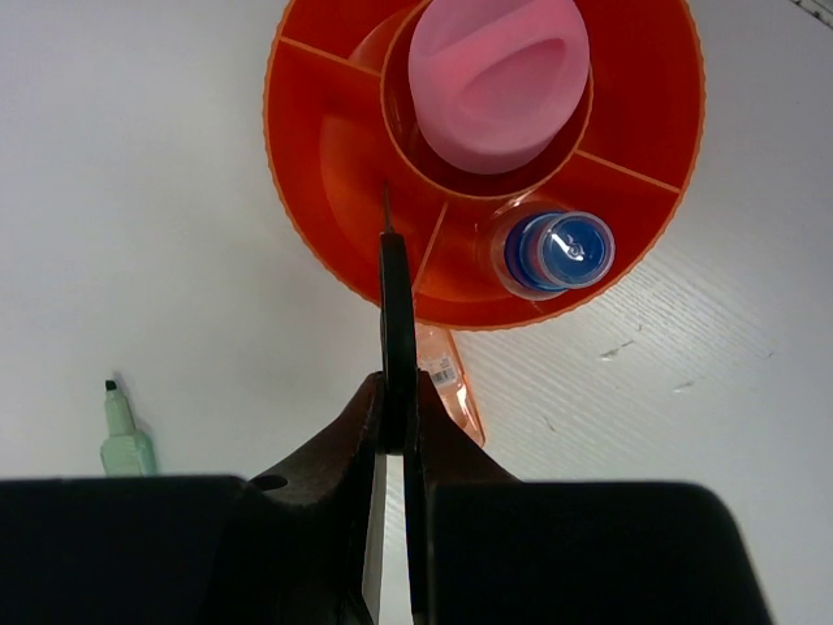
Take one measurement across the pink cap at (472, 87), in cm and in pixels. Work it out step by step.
Actual size ≈ 4.0 cm
Edge pixels: (410, 87), (583, 87)
Apparent size = 583 - 410 = 173 px
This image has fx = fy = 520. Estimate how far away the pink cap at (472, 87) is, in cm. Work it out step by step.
Depth = focal length · actual size / apparent size = 520 · 4.0 / 173 = 12.0 cm
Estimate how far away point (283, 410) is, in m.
0.289
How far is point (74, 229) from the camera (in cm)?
28.1
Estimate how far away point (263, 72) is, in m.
0.265
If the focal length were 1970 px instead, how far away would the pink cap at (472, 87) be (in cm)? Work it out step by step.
Depth = focal length · actual size / apparent size = 1970 · 4.0 / 173 = 45.5 cm
